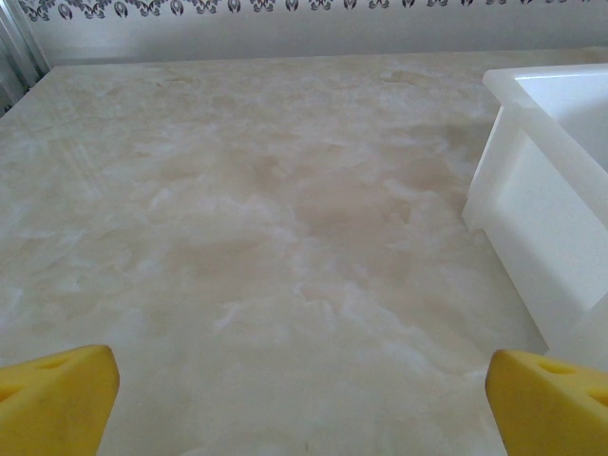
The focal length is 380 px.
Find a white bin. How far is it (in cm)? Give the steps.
Location: (537, 201)
Edges: (535, 68), (535, 321)
Span in the image = 321 − 68 = 253 px
Physical span ≈ 12.2 cm
Depth = focal length × physical span ÷ span in the image = 380 × 12.2 ÷ 253 = 18.3 cm
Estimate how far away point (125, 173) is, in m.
0.266
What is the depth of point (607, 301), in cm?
13.3
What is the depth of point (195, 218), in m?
0.232
